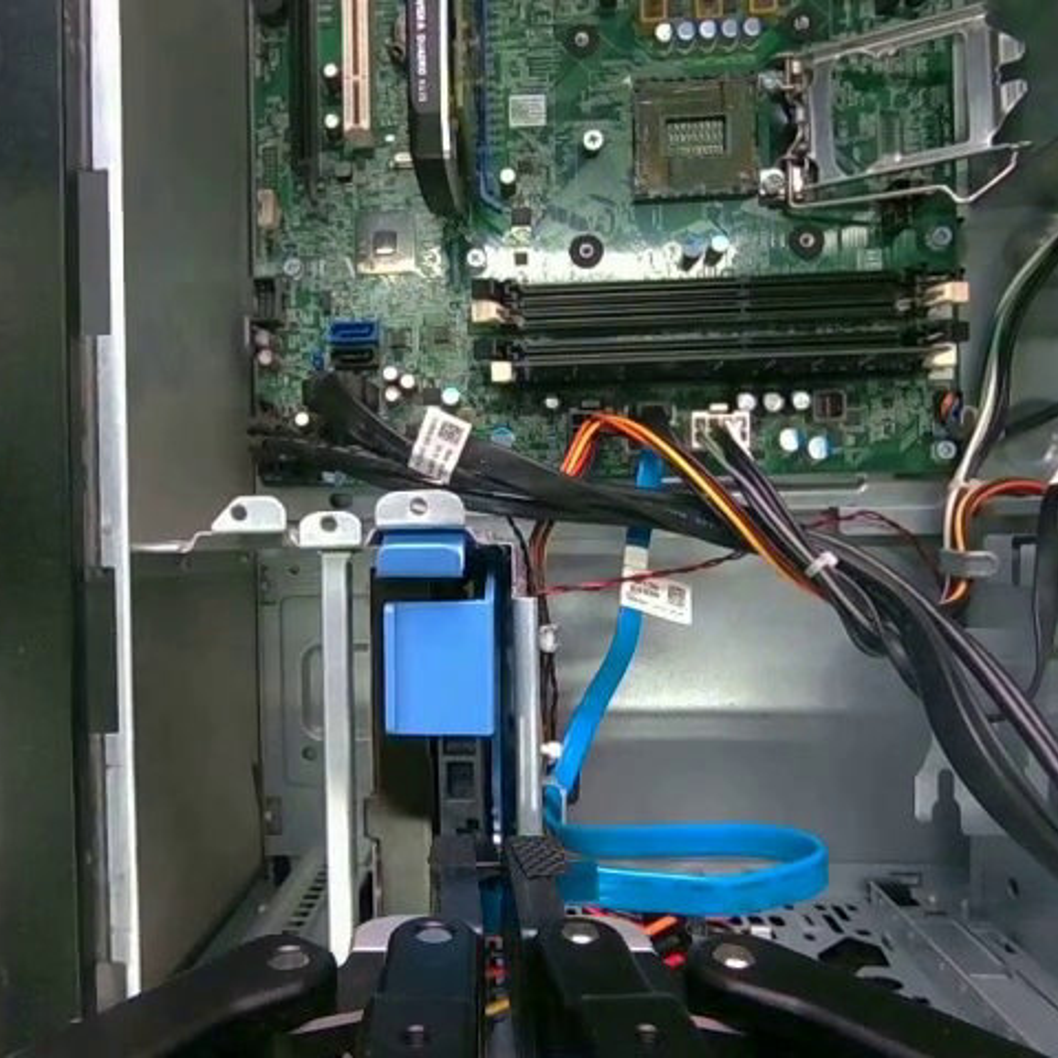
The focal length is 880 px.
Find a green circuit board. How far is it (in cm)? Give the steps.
Location: (576, 67)
Edge pixels: (256, 236), (959, 236)
Span in pixels = 959 - 256 = 703 px
Real span ≈ 24.5 cm
Depth = focal length × real span / span in pixels = 880 × 24.5 / 703 = 30.7 cm
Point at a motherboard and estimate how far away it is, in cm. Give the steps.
Location: (541, 214)
Edge pixels: (254, 238), (959, 238)
Span in pixels = 959 - 254 = 705 px
Real span ≈ 24.5 cm
Depth = focal length × real span / span in pixels = 880 × 24.5 / 705 = 30.6 cm
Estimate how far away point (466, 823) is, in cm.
17.6
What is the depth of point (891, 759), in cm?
31.3
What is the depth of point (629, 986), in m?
0.10
